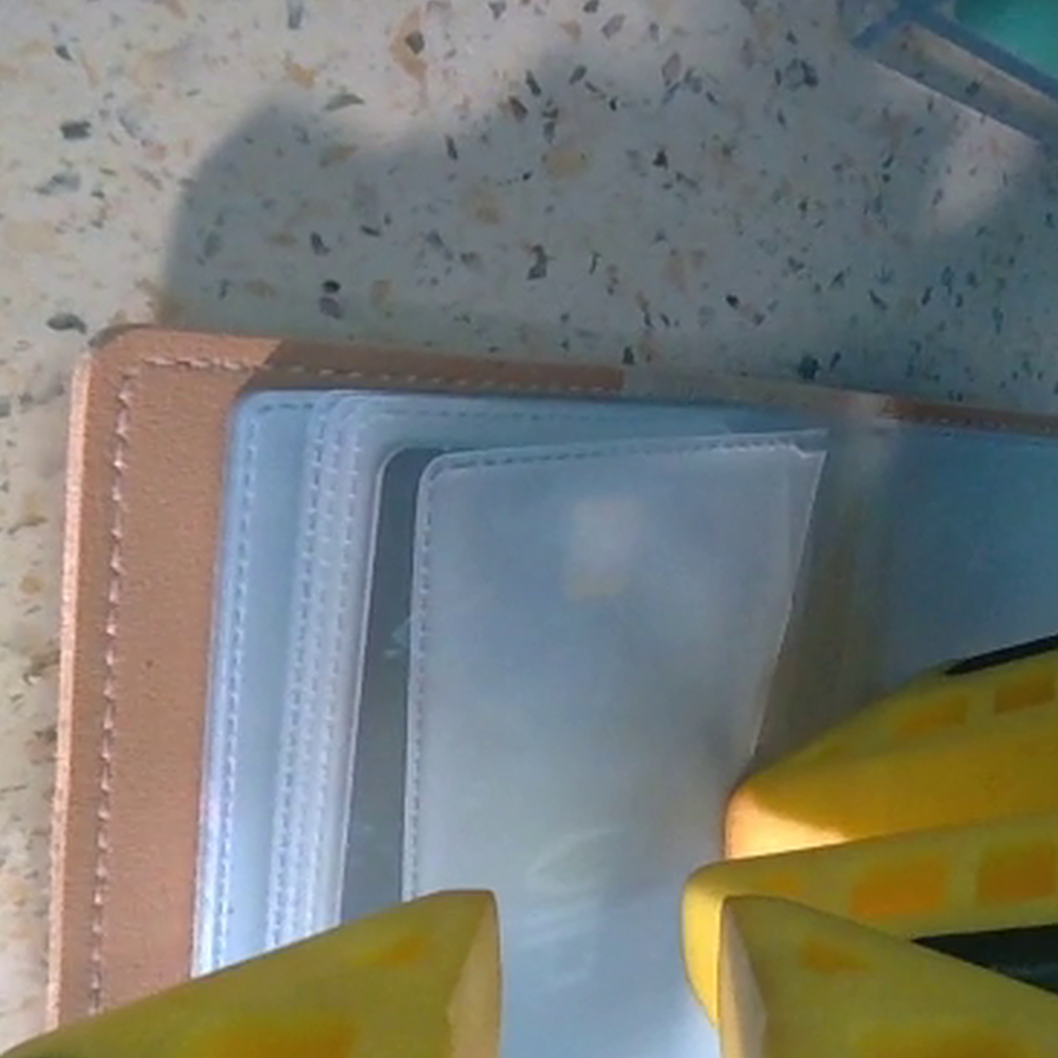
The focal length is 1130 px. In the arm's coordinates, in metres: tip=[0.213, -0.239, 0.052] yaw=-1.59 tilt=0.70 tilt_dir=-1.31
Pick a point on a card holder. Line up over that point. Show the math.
Card holder: at (602, 588)
Spot straight below the gripper: (429, 814)
Offset right in the image ≈ 0.022 m
Offset up in the image ≈ 0.020 m
Image right, in the arm's axes = (cos(yaw), sin(yaw)) = (cos(-1.59), sin(-1.59)) = (-0.019, -1.000)
Image up, in the arm's axes = (-sin(yaw), cos(yaw)) = (1.000, -0.019)
Move = offset right × image right + offset up × image up = 0.022 × (-0.019, -1.000) + 0.020 × (1.000, -0.019) = (0.020, -0.022) m
Goal = tip + move = (0.213, -0.239) + (0.020, -0.022) = (0.233, -0.261) m
Distance to move = √(0.020² + (-0.022)²) = 0.030 m
Lined up before the move (within 0.02 m)? 0.030 ≥ 0.02, so no
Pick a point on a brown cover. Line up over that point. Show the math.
Brown cover: at (151, 391)
Spot straight below the gripper: (429, 814)
Offset right in the image ≈ -0.020 m
Offset up in the image ≈ 0.045 m
Image right, in the arm's axes = (cos(yaw), sin(yaw)) = (cos(-1.59), sin(-1.59)) = (-0.019, -1.000)
Image up, in the arm's axes = (-sin(yaw), cos(yaw)) = (1.000, -0.019)
Move = offset right × image right + offset up × image up = -0.020 × (-0.019, -1.000) + 0.045 × (1.000, -0.019) = (0.045, 0.019) m
Goal = tip + move = (0.213, -0.239) + (0.045, 0.019) = (0.258, -0.220) m
Distance to move = √(0.045² + 0.019²) = 0.049 m
Lined up before the move (within 0.02 m)? 0.049 ≥ 0.02, so no
